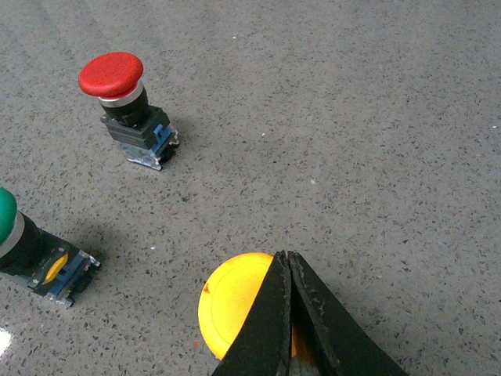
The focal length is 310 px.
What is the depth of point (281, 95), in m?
0.270
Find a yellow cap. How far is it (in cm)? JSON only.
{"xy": [236, 305], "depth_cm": 10.1}
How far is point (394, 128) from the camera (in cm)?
23.6
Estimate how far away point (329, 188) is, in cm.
21.3
